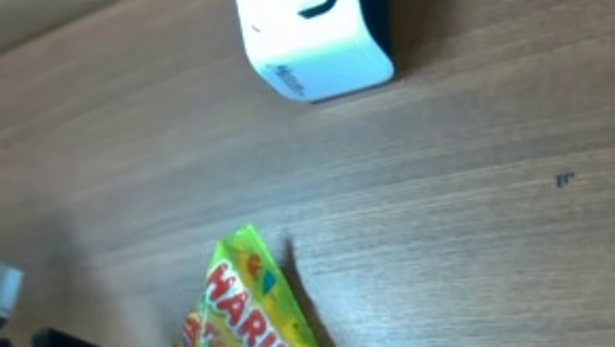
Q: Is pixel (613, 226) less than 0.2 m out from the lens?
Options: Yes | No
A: No
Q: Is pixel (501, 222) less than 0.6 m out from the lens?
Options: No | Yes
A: Yes
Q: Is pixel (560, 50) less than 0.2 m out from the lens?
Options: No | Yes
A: No
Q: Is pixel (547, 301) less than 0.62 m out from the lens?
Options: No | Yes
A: Yes
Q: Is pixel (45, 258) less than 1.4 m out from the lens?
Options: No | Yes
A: Yes
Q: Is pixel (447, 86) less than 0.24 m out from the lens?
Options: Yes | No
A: No
